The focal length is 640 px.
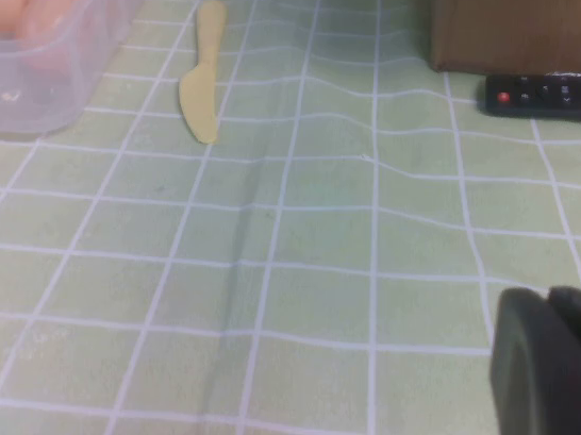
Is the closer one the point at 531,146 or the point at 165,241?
the point at 165,241

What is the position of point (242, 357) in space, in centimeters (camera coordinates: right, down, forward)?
(-2.0, 5.7, 26.3)

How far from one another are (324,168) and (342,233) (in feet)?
0.172

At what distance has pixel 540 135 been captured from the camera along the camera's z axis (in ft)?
1.223

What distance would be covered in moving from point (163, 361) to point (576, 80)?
30.4 cm

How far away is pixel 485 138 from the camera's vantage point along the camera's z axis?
372 mm

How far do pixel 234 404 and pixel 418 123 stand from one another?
0.696ft

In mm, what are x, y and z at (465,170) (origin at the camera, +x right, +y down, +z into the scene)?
(95, -26, 350)

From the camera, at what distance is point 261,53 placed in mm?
451

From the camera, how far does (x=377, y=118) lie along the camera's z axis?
38.9cm

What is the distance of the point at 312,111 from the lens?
15.61 inches

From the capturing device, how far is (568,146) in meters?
0.364

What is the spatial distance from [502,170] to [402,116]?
72 millimetres

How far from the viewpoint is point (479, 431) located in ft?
0.768

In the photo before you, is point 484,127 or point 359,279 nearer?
point 359,279

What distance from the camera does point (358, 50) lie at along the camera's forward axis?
44.9 centimetres

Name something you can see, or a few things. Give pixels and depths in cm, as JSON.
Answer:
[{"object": "black remote", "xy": [566, 97], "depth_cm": 38.7}]

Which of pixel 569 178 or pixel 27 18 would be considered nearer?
pixel 569 178
